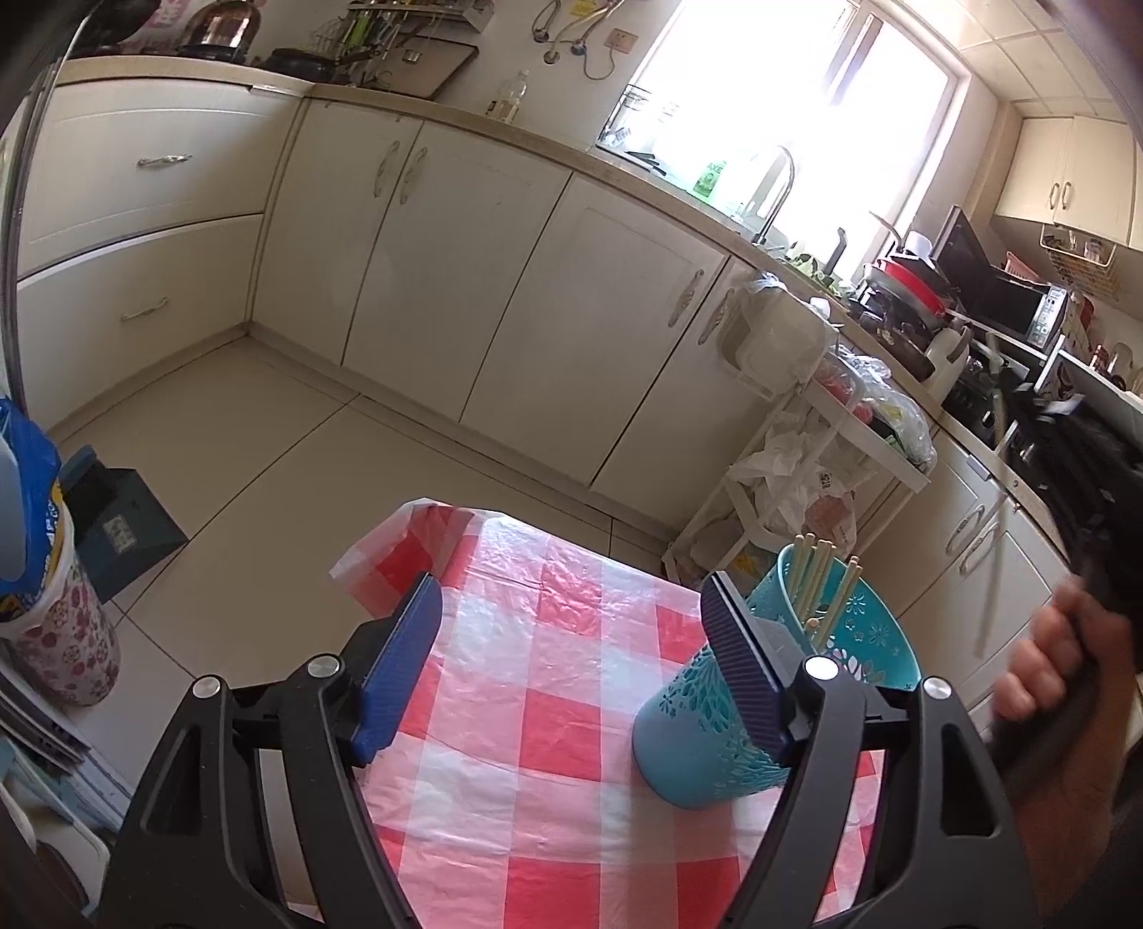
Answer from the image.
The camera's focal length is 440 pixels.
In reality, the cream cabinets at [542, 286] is 371 mm wide.
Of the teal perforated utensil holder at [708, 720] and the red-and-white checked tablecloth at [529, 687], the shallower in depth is the teal perforated utensil holder.
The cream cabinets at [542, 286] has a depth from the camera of 907 mm.
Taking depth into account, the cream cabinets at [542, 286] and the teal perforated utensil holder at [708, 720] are 891 mm apart.
